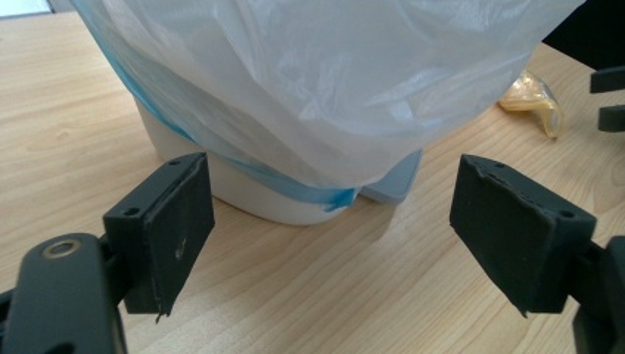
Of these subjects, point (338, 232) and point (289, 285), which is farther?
point (338, 232)

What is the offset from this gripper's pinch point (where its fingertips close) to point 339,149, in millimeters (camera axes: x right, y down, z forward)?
(0, -12, 3)

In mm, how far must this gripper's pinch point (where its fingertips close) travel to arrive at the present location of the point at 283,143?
34

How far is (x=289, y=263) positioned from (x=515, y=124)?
0.298 meters

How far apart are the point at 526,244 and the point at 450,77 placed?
0.254 ft

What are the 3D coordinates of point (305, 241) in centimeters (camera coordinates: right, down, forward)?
(-0.5, 4.5, 22.5)

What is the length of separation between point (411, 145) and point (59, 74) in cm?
33.1

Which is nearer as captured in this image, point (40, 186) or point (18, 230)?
point (18, 230)

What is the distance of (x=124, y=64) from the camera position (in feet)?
0.493

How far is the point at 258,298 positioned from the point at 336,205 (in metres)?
0.075

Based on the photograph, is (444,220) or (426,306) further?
(444,220)

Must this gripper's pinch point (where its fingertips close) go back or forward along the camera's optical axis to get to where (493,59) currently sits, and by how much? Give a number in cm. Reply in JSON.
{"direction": "forward", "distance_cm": 2.8}

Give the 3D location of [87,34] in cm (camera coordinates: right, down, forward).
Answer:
(-24.1, -15.3, 34.0)

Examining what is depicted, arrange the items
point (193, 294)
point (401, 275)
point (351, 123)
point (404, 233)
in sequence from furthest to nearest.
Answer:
point (404, 233), point (401, 275), point (193, 294), point (351, 123)

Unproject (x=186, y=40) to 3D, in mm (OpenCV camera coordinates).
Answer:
(-37, -40, 94)

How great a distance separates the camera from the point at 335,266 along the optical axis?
0.709ft

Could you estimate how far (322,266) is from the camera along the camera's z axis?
0.215 metres

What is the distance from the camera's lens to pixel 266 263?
211mm

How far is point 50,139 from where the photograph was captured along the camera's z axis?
0.247m

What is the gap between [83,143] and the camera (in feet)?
0.814

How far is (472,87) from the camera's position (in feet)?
0.456

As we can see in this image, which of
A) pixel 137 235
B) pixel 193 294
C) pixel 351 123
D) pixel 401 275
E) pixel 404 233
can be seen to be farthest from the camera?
pixel 404 233

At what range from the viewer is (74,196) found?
0.718ft

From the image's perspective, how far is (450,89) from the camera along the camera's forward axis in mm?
132

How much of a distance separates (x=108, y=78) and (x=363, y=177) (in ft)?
0.911

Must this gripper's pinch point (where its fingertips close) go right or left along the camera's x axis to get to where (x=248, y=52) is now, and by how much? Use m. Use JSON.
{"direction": "left", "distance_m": 0.028}
